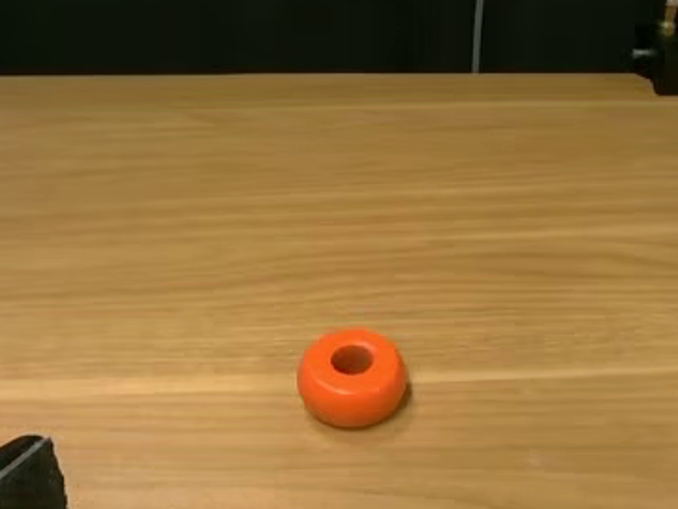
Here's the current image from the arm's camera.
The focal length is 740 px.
**Question:** Let me check the distance from the spot at pixel column 389, row 489 to the spot at pixel column 491, row 25.
A) 0.064 meters B) 0.517 meters C) 0.128 meters D) 0.257 meters
**Answer:** B

**Question:** Can you estimate how far the spot at pixel column 205, row 62 is from the spot at pixel column 553, row 474?
A) 1.202 meters B) 0.362 meters C) 0.540 meters D) 0.806 meters
**Answer:** C

**Question:** Compute the depth of the spot at pixel column 389, row 489 in camera coordinates.
A) 0.142 meters B) 0.515 meters C) 0.982 meters D) 0.270 meters
**Answer:** D

**Question:** From where this photo was taken, how far away is the spot at pixel column 275, row 290?
A) 0.566 meters B) 0.240 meters C) 0.369 meters
**Answer:** C

**Question:** Camera-to-spot at pixel column 399, row 230 range?
A) 0.047 meters B) 0.411 meters C) 0.097 meters D) 0.200 meters
**Answer:** B

**Question:** Which is farther away in this picture, the spot at pixel column 553, row 474 or the spot at pixel column 491, row 25?
A) the spot at pixel column 491, row 25 B) the spot at pixel column 553, row 474
**Answer:** A

**Question:** Let me know the depth of the spot at pixel column 192, row 474.
A) 0.423 meters B) 0.279 meters C) 0.184 meters D) 0.642 meters
**Answer:** B

**Question:** What's the distance from my viewpoint to the spot at pixel column 205, row 62?
A) 1.125 meters B) 0.697 meters C) 2.938 meters D) 1.818 meters
**Answer:** B

